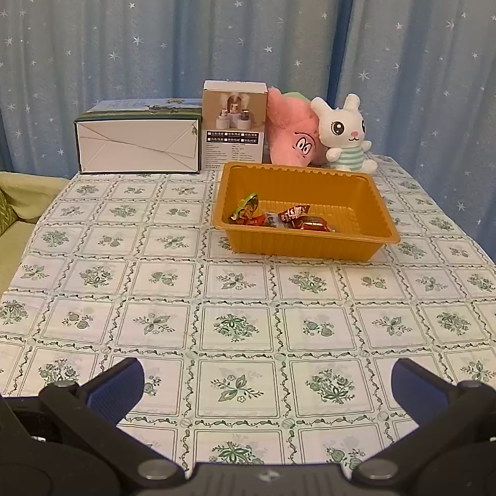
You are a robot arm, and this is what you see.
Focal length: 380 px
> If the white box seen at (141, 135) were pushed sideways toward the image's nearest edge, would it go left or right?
left
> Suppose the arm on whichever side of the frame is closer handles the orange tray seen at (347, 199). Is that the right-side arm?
yes
